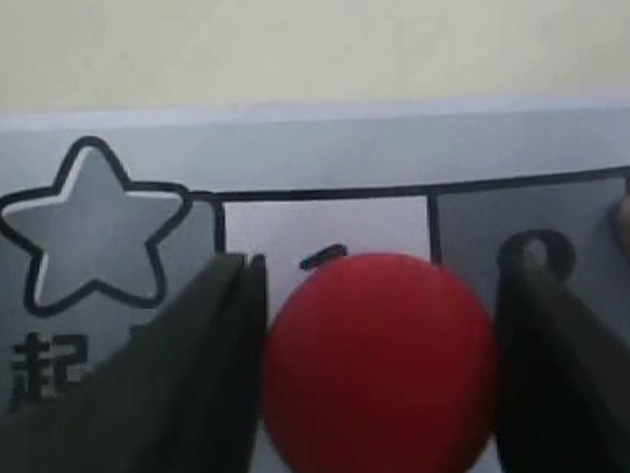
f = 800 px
What's the distance to the surface at (394,153) from the camera position?
Answer: approx. 17.8 cm
Estimate the camera's range to the surface at (345,360).
Answer: approx. 11.1 cm
Compute the depth of the surface at (268,55) in camera coordinates.
Answer: approx. 17.9 cm
How much extra distance from the camera does the surface at (606,222) have compared with the surface at (583,344)?
Answer: approx. 8.7 cm
the camera and the surface at (13,442) less than 6 cm apart? True or false?
Answer: false
What is the depth value of the surface at (360,107)?
Answer: approx. 17.8 cm
Give the 3D distance separating the surface at (360,107) and the surface at (345,360).
Answer: approx. 8.1 cm
Not the pixel distance, the real one: how far is the surface at (268,55) from the surface at (13,442)?
Answer: approx. 12.2 cm
